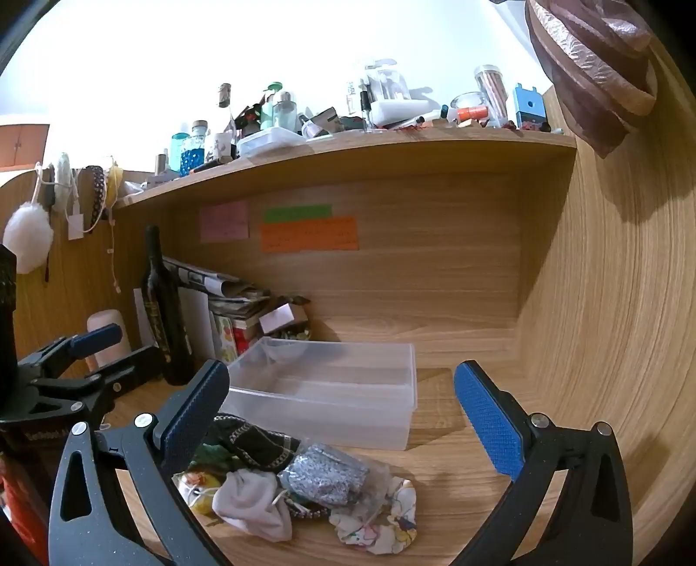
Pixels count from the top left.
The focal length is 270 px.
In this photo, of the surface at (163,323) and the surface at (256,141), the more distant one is the surface at (163,323).
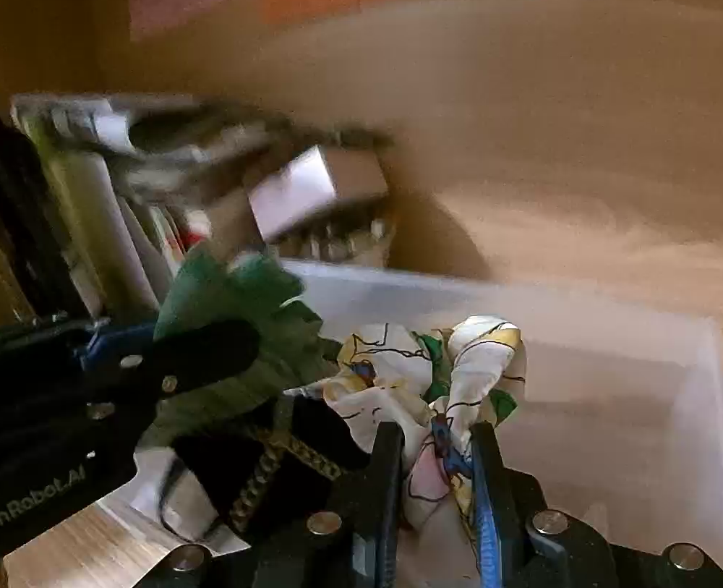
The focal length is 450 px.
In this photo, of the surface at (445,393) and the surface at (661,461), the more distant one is the surface at (661,461).
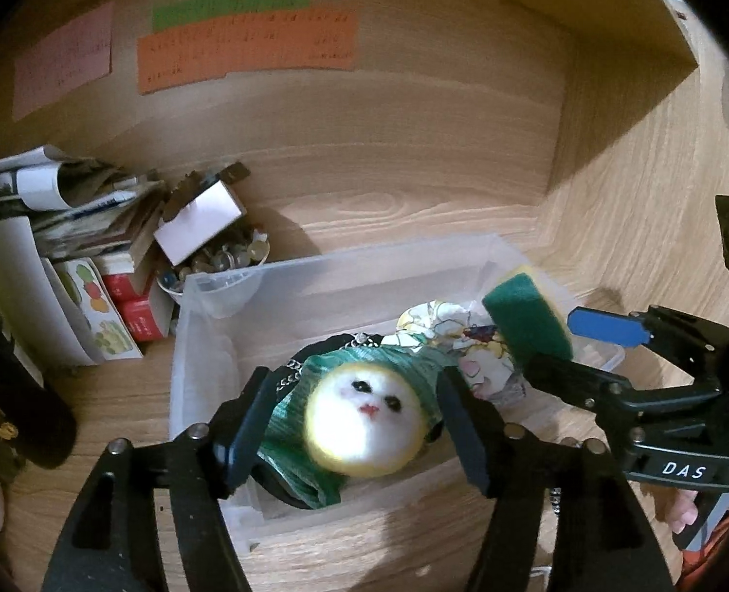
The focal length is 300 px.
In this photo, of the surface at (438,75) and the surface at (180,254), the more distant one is the surface at (438,75).
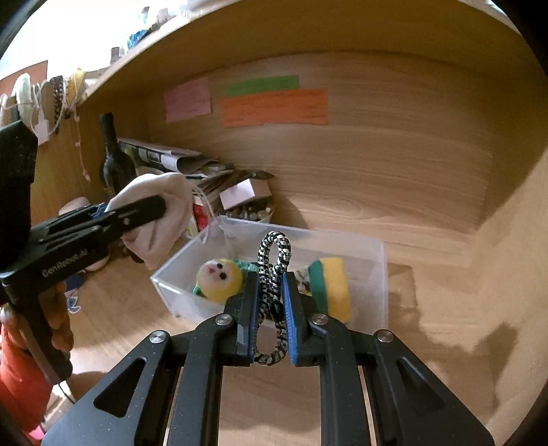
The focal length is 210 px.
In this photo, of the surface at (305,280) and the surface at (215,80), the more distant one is the surface at (215,80).
